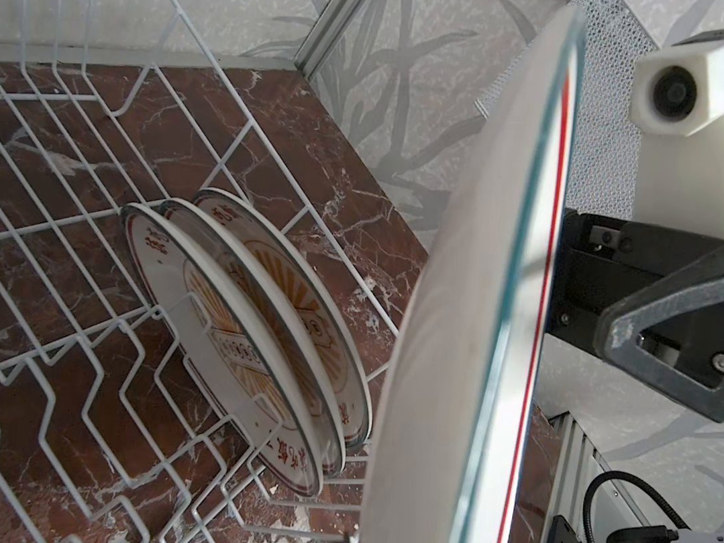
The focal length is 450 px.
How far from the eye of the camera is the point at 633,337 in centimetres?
15.9

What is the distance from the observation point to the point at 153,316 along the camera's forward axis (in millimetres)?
375

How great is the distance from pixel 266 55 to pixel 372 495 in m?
0.785

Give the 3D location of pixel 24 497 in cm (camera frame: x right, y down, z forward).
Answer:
(-20.1, 12.7, 26.4)

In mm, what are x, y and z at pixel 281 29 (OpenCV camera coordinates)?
(-122, -342, 727)

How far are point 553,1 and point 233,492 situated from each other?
673 millimetres

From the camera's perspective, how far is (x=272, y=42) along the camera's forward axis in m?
0.738

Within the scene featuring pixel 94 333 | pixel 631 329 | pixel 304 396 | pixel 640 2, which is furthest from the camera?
pixel 640 2

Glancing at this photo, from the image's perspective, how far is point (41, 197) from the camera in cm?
36.9

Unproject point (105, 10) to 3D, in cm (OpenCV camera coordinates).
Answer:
(-26.6, -25.1, 49.9)

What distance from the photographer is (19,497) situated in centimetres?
26.3

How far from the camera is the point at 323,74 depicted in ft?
2.699

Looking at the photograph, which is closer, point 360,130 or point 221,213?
point 221,213

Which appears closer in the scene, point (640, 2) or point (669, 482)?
point (640, 2)

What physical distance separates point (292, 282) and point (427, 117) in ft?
1.899

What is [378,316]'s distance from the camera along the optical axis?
570 mm

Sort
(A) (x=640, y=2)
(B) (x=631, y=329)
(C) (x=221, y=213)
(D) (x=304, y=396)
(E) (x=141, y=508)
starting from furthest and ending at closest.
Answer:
(A) (x=640, y=2)
(E) (x=141, y=508)
(C) (x=221, y=213)
(D) (x=304, y=396)
(B) (x=631, y=329)

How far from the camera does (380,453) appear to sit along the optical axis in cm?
6.6

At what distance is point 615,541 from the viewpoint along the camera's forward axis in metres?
0.458

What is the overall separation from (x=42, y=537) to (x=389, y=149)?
682mm

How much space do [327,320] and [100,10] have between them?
0.450m

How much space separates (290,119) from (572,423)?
652mm

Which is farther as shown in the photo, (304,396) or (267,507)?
(267,507)
